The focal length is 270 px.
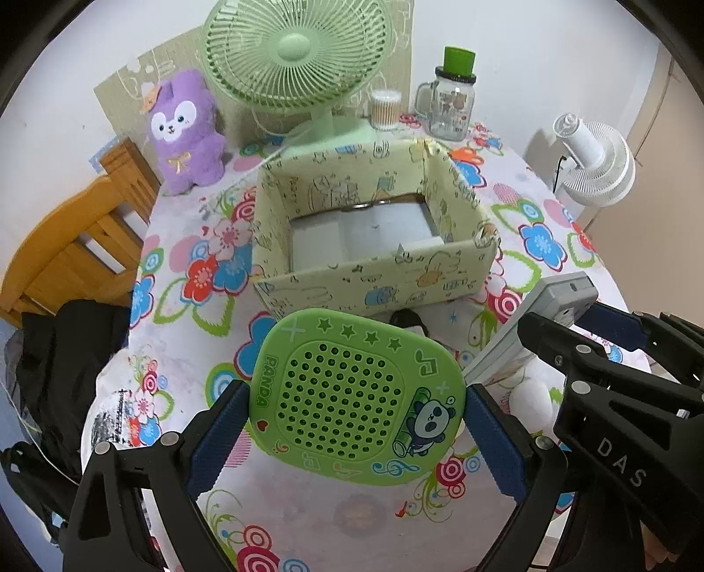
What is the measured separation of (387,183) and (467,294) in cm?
15.6

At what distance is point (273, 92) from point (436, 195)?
22.7cm

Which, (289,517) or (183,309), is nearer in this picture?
(289,517)

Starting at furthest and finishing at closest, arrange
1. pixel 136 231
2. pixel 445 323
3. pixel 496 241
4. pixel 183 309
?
pixel 136 231 → pixel 183 309 → pixel 445 323 → pixel 496 241

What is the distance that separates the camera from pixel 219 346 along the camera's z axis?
0.27m

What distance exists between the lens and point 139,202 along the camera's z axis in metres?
0.40

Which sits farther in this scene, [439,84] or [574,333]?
[439,84]

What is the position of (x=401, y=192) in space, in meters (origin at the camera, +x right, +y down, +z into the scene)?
(0.058, -0.142, 0.308)

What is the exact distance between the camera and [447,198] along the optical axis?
251mm

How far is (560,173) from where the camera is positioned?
1.731 feet

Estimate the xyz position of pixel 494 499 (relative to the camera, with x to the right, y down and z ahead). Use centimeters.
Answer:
(13.5, 18.6, 18.5)

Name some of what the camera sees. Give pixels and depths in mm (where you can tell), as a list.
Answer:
- green panda speaker [356,391]: 104 mm
- green desk fan [295,53]
- pale yellow patterned box [378,281]: 203 mm
- purple plush [185,131]: 299 mm
- cotton swab jar [385,110]: 396 mm
- glass mug jar [453,105]

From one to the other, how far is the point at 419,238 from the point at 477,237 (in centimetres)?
10.0

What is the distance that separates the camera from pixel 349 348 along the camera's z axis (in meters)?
0.10

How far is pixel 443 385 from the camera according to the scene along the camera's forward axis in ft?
0.34

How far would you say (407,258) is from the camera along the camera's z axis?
7.35 inches

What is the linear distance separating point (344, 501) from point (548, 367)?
25.1 cm

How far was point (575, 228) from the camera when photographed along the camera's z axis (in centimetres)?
32.2
